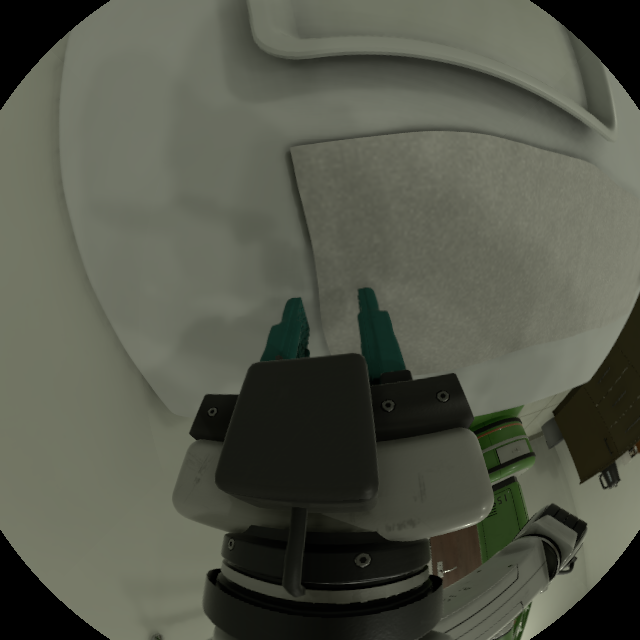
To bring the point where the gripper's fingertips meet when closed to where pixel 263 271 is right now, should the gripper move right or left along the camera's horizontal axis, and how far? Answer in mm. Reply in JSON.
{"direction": "left", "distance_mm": 52}

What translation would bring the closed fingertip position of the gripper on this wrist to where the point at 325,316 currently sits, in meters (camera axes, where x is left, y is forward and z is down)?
(0.004, 0.027, 0.004)

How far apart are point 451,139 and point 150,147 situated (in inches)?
8.49

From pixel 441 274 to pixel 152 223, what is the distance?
23.8 centimetres

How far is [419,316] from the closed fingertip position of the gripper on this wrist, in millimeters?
79

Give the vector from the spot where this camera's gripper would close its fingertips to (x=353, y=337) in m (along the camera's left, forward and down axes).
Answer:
(-0.021, 0.041, 0.022)

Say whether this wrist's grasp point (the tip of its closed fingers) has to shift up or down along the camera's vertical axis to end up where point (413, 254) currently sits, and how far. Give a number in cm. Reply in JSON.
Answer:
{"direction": "up", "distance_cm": 4.0}

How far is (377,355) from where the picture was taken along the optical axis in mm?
95

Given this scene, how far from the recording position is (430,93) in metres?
0.085

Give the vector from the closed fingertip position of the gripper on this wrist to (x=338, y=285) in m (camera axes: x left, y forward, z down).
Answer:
(-0.005, 0.011, -0.019)

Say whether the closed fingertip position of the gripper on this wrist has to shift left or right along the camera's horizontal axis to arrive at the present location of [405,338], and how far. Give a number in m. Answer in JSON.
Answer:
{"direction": "right", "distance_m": 0.068}

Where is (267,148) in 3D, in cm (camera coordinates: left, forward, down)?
(3.4, 11.7, -11.1)

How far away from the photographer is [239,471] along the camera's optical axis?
0.035 m

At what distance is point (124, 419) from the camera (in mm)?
252

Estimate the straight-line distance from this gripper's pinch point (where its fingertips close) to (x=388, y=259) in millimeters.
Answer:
54

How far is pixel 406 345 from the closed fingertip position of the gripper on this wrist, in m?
0.089

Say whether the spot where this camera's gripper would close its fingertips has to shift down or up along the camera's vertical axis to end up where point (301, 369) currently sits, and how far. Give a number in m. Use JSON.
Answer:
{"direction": "down", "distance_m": 0.019}

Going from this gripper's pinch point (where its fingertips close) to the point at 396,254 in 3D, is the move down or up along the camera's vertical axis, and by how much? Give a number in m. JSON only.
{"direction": "up", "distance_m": 0.039}

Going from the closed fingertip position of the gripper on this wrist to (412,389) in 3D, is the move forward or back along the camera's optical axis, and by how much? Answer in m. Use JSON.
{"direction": "back", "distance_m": 0.091}

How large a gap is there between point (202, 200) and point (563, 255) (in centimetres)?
32.9
